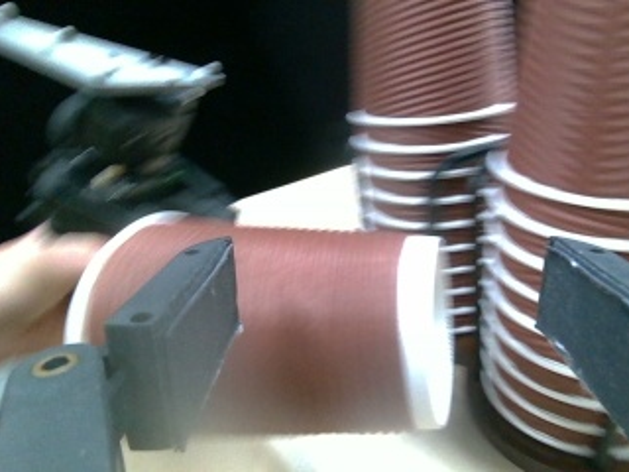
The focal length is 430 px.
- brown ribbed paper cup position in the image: (319, 325)
